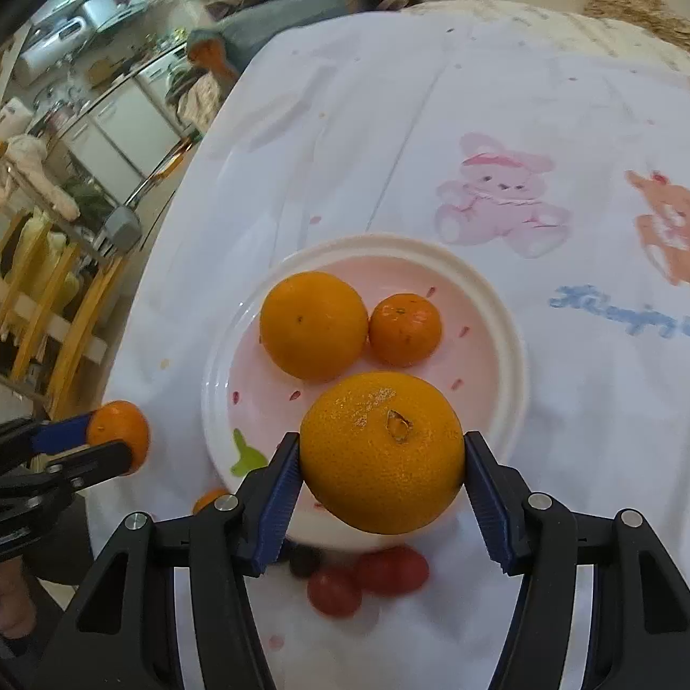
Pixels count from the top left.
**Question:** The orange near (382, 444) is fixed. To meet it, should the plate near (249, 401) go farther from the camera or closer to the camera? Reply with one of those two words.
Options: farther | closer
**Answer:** closer

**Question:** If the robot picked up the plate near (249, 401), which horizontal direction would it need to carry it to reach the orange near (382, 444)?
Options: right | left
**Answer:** right

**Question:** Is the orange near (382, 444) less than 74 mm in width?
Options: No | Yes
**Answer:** Yes

